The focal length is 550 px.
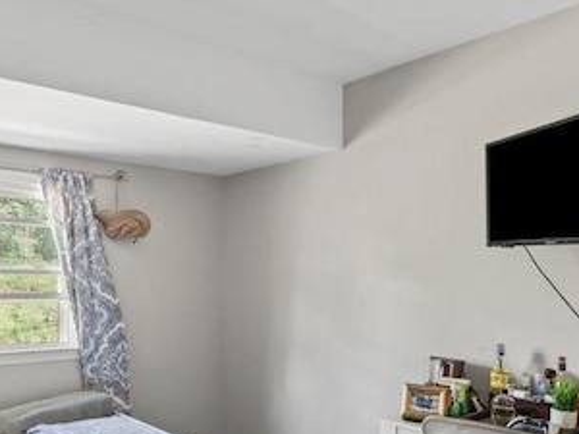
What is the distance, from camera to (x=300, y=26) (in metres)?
2.73

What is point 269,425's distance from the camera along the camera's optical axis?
12.3 ft

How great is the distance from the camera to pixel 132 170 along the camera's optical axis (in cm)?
371

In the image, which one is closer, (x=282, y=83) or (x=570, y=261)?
(x=570, y=261)

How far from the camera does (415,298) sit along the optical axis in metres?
3.08

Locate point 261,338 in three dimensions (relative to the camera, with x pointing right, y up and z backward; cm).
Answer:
(-22, -87, -386)

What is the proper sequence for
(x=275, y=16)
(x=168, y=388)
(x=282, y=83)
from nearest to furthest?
(x=275, y=16)
(x=282, y=83)
(x=168, y=388)

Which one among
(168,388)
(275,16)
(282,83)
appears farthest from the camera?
(168,388)

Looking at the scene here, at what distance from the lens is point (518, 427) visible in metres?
2.39

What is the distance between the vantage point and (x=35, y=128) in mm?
2799

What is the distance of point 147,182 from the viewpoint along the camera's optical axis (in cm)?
378

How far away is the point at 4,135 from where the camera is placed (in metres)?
2.93

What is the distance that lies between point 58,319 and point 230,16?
82.8 inches

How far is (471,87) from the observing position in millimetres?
3002

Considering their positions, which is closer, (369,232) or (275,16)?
(275,16)

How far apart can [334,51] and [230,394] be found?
8.13ft

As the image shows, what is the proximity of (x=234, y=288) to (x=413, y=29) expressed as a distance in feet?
6.86

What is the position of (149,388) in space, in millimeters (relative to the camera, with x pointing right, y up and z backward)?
(-984, -1203, -3627)

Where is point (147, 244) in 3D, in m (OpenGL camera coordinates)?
(-1.00, -0.19, -3.73)

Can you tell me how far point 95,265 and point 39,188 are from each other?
60cm

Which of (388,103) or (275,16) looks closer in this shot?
(275,16)

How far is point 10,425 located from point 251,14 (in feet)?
8.02

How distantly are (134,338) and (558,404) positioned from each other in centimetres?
247
